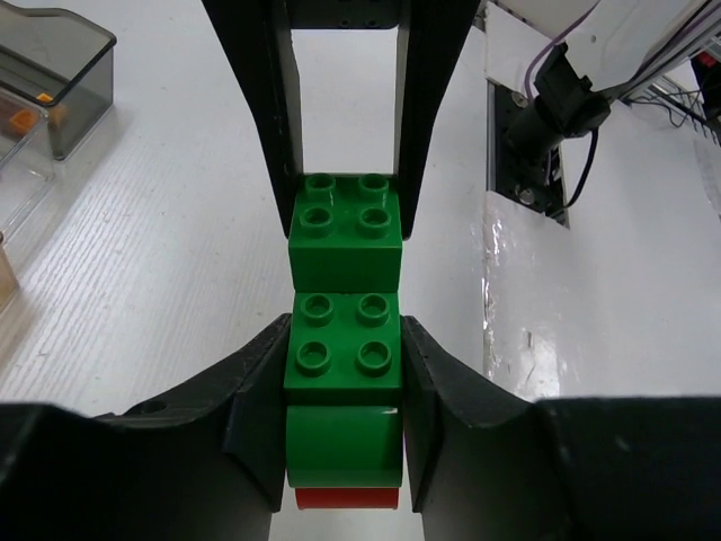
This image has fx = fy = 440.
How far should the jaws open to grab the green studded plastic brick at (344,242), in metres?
about 0.031 m
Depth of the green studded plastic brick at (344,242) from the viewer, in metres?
about 0.124 m
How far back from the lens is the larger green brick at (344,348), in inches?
about 4.8 in
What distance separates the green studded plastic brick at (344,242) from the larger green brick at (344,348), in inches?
about 1.2 in
